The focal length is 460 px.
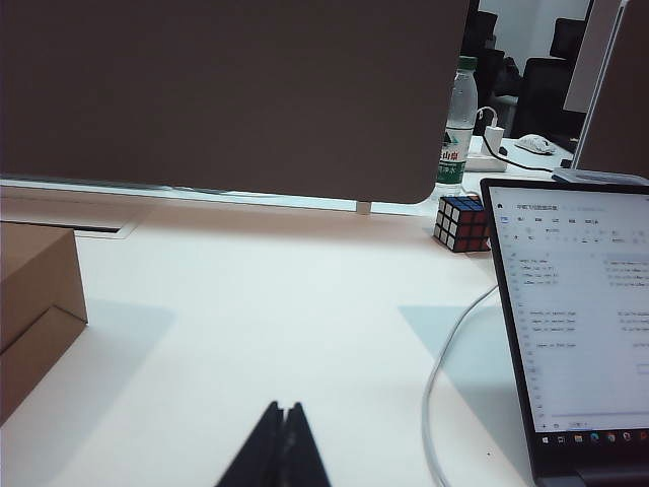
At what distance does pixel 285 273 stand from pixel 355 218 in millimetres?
202

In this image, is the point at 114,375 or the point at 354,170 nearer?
the point at 114,375

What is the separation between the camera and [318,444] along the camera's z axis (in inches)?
12.00

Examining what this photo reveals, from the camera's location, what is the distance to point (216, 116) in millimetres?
615

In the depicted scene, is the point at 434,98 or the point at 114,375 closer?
the point at 114,375

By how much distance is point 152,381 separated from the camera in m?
0.343

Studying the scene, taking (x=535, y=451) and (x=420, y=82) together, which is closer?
(x=535, y=451)

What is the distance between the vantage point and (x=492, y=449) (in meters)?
0.313

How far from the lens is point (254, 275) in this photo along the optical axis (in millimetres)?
500

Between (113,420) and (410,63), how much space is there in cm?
50.6

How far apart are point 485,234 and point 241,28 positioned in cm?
40.0

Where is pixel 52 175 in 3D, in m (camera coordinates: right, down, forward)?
(-0.392, -0.094, 0.653)

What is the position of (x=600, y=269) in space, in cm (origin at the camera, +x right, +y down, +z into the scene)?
(18.7, 1.9, 32.0)

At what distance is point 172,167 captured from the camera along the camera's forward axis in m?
0.649

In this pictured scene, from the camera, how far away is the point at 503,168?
973 millimetres

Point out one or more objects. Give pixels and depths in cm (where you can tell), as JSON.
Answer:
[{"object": "open laptop", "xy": [578, 325], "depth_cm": 30.8}, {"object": "white cable", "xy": [430, 391]}]

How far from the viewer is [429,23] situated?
564 millimetres

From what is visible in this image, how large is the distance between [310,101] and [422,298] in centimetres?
29.8
